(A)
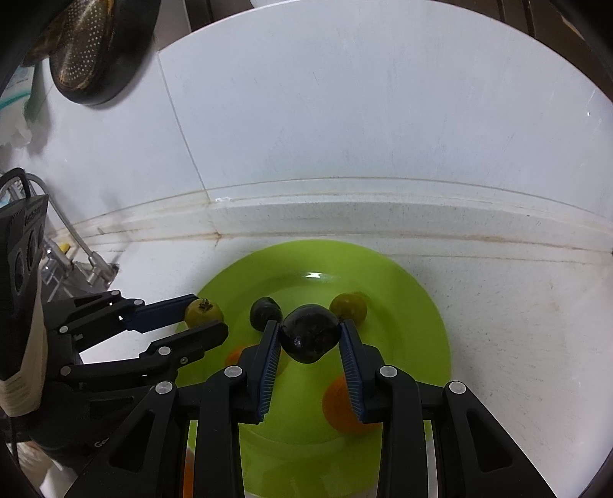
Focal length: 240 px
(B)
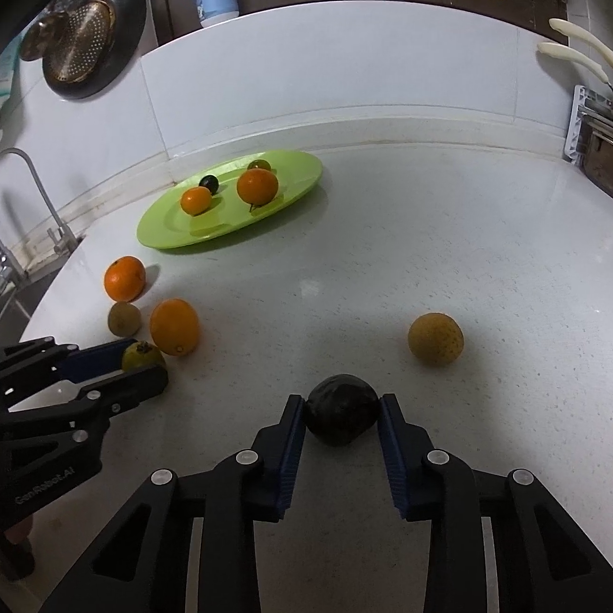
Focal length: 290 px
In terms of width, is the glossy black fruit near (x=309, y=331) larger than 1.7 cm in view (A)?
Yes

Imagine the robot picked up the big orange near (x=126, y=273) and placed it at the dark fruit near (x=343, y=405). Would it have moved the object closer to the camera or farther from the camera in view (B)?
closer

